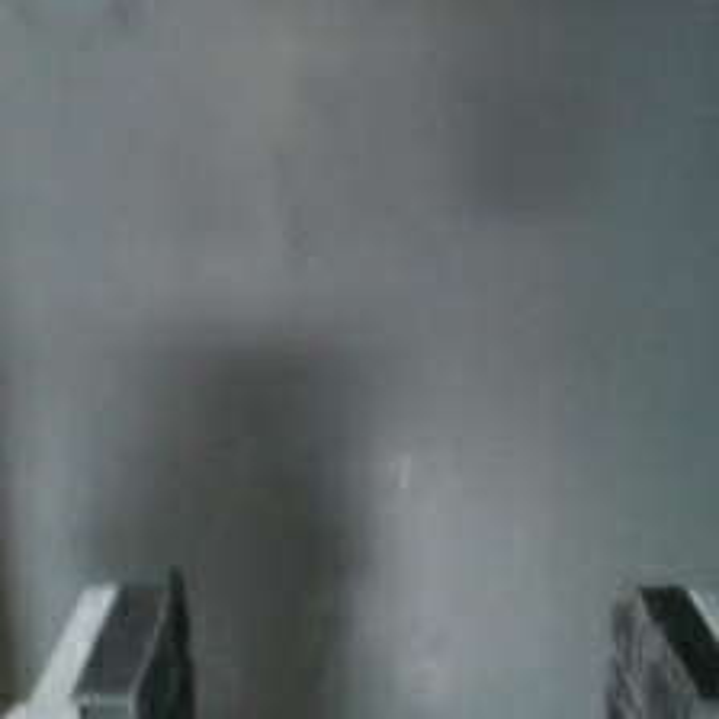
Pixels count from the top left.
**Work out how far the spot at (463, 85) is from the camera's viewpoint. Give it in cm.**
Depth: 11.1 centimeters.

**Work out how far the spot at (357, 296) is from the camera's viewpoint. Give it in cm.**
Depth: 11.9 centimeters.

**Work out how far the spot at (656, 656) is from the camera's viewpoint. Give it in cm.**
Depth: 7.4 centimeters.

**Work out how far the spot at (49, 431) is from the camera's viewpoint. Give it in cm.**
Depth: 12.2 centimeters.

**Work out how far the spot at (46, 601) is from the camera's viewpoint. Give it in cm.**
Depth: 13.2 centimeters.

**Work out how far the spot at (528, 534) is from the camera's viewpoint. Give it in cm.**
Depth: 13.5 centimeters.

